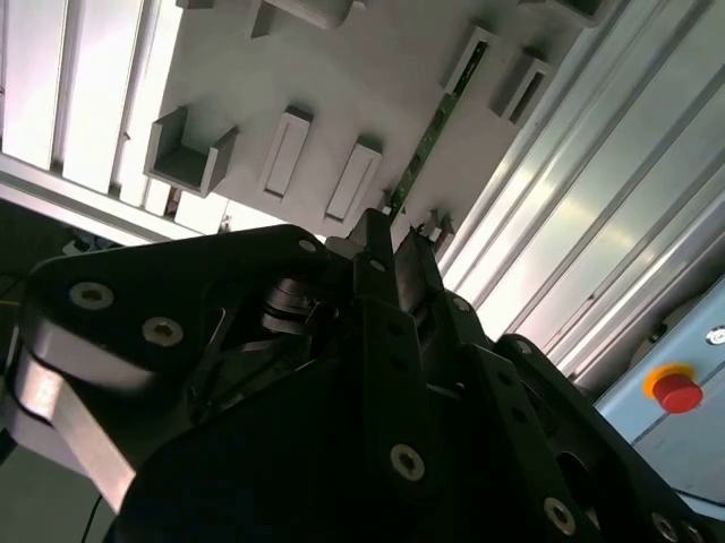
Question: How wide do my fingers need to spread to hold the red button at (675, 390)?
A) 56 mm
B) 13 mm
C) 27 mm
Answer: C)

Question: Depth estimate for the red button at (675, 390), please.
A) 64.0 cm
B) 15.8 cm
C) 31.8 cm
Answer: C)

